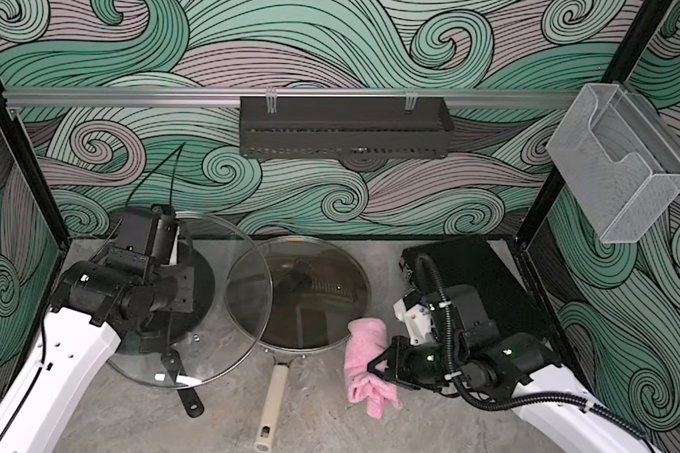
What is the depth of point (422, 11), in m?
0.86
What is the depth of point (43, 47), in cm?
90.5
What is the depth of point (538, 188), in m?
1.16
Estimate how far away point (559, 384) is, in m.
0.52
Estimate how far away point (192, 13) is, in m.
0.87
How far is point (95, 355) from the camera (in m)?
0.47
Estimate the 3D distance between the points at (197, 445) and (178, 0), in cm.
80.0
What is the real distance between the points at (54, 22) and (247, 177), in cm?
48.8
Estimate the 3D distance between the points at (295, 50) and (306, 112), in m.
0.12
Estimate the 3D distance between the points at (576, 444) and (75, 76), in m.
1.01
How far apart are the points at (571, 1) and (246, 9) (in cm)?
57.0
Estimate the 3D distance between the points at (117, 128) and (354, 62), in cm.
51.3
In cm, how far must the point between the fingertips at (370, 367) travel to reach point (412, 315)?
11.4
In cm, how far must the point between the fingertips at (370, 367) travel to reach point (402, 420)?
20.0
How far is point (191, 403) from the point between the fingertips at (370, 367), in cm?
30.7
